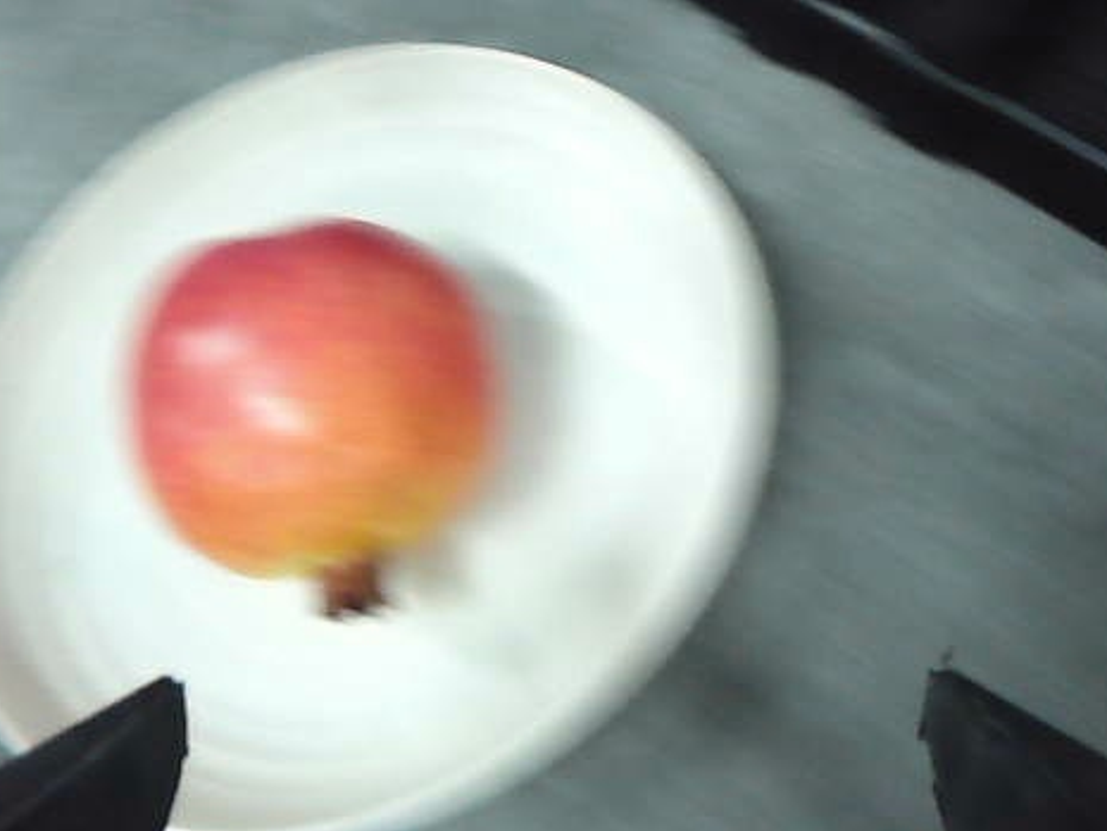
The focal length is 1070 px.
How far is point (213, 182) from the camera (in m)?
0.298
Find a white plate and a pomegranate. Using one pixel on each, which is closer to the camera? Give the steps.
White plate: pixel (605, 251), depth ≈ 26.9 cm
Pomegranate: pixel (313, 394), depth ≈ 19.6 cm
Depths: 19.6 < 26.9
Closer to the camera: pomegranate
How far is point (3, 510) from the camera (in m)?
0.274
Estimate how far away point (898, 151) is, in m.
0.266
